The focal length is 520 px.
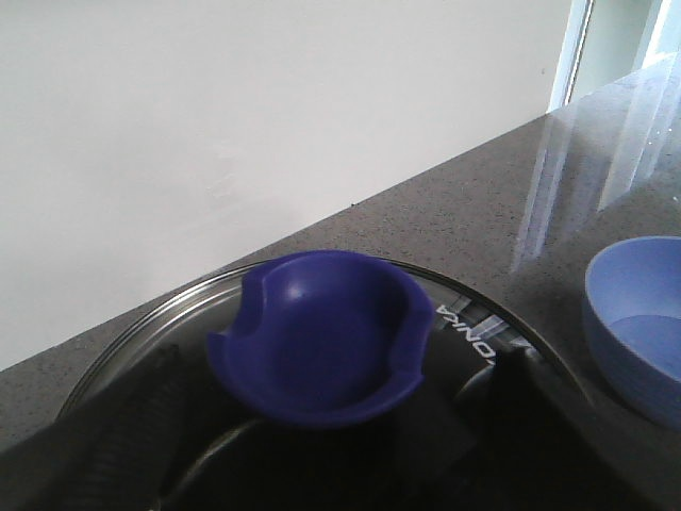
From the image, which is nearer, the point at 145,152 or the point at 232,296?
the point at 232,296

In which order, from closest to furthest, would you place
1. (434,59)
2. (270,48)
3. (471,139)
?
(270,48) < (434,59) < (471,139)

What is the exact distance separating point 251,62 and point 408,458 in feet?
1.027

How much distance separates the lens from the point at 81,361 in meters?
0.371

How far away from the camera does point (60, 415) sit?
0.176 m

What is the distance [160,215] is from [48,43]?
0.138 metres

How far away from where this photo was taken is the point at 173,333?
0.675ft

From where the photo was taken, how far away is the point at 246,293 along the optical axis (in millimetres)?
151

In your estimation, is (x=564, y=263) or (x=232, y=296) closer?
(x=232, y=296)

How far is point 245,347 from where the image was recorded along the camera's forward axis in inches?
5.43

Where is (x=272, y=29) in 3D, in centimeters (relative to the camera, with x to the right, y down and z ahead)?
(-5.0, -15.0, 38.6)

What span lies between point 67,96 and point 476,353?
0.280 m

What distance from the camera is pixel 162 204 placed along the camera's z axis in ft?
1.289

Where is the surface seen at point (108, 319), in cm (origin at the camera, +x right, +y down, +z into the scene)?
(-18.1, 6.6, 41.0)

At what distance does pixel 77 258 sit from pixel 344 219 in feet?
0.797

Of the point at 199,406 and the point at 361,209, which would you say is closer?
the point at 199,406

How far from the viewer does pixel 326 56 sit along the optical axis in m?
0.430

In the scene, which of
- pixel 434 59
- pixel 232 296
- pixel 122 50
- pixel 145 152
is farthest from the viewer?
pixel 434 59

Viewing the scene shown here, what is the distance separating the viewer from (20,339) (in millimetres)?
372

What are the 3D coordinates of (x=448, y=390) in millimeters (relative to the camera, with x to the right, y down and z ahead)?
(34, 50, 168)

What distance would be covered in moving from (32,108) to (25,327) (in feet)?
0.514

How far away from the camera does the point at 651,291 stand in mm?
385

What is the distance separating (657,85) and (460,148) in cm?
41.7
